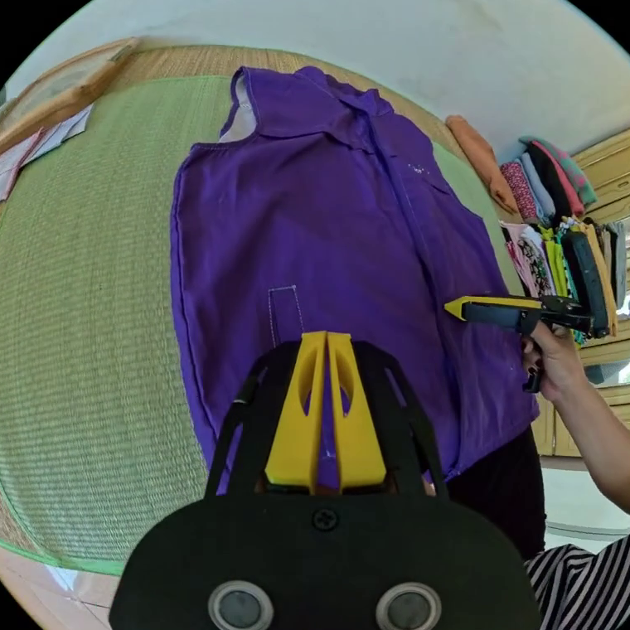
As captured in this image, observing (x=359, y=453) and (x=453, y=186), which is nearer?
(x=359, y=453)

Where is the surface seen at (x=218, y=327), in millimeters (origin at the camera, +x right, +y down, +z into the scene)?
(-92, 11, 211)

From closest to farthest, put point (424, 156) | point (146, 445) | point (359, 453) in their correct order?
point (359, 453), point (146, 445), point (424, 156)

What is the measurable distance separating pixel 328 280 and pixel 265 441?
0.229 metres

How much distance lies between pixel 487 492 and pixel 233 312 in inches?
22.48

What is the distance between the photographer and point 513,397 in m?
0.366

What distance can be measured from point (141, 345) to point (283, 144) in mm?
308

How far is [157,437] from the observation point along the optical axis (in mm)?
173

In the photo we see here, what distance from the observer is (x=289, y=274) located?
0.261m

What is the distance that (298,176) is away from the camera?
0.298m

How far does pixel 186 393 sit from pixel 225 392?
3.9cm

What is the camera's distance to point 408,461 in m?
0.058

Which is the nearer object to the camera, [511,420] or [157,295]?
[157,295]

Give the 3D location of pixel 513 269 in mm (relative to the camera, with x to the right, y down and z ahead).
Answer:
(648, -171, 591)

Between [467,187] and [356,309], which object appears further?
[467,187]

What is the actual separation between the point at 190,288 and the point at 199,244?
51 mm

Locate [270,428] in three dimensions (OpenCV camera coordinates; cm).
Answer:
(-1.6, 3.8, 7.2)

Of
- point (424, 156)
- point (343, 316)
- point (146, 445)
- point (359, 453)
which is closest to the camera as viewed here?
point (359, 453)

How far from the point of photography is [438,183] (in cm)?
46.9

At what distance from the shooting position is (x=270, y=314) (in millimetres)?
239

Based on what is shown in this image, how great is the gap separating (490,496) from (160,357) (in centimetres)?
61.8

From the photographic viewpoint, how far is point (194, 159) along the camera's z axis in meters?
0.228

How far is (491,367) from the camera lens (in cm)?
36.7
